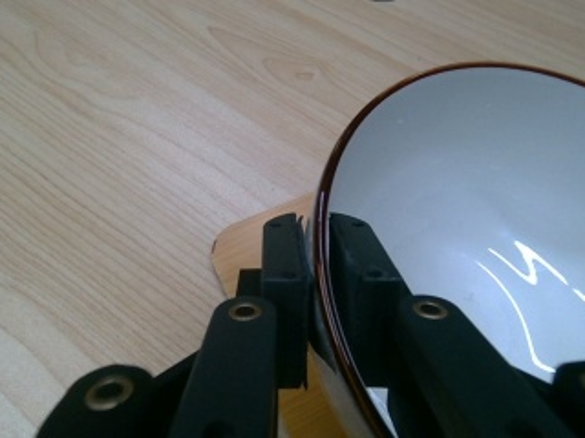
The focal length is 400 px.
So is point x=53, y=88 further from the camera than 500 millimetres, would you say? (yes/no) No.
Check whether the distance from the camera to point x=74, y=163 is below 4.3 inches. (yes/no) No.
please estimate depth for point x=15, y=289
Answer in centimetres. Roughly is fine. 14 centimetres.
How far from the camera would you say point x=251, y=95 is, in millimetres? 194 millimetres.
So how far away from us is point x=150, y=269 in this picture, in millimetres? 151 millimetres.
